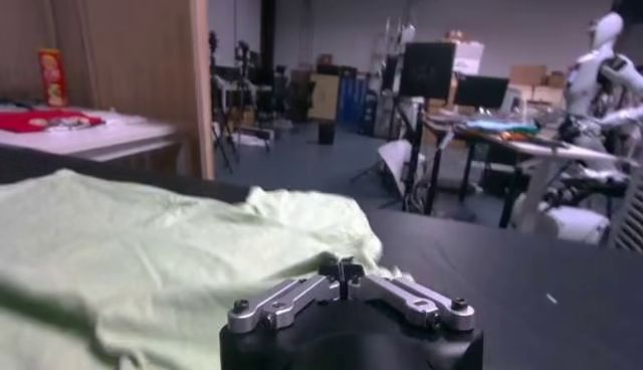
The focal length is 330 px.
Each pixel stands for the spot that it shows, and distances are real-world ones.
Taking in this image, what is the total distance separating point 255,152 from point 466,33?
16.050ft

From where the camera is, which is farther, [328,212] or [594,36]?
[594,36]

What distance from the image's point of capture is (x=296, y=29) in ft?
22.789

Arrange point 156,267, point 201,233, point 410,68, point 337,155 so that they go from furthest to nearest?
point 337,155
point 410,68
point 201,233
point 156,267

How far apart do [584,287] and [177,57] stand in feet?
4.976

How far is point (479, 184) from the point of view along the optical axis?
11.967 ft

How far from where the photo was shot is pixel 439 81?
1.920m

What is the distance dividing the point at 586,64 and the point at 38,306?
2.813 meters

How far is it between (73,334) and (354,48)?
7.350 metres

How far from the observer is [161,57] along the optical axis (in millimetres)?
1381

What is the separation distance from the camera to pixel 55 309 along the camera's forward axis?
0.834 feet

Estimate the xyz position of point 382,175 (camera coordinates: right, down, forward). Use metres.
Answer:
(0.651, -0.171, 3.674)

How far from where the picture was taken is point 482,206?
3016 millimetres

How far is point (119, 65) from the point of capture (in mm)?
1385

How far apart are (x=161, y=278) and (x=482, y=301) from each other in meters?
0.300

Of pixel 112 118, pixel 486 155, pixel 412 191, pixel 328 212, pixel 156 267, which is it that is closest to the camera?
pixel 156 267

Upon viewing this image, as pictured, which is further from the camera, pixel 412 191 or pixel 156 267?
pixel 412 191

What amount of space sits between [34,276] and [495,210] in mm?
3225

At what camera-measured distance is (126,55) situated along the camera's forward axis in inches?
54.05

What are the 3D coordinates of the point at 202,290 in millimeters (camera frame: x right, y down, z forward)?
(-104, 85, 284)

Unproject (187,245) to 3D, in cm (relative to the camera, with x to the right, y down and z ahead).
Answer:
(-14.6, 5.9, 35.3)

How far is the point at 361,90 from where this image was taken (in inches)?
284.37

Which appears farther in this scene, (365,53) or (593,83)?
(365,53)
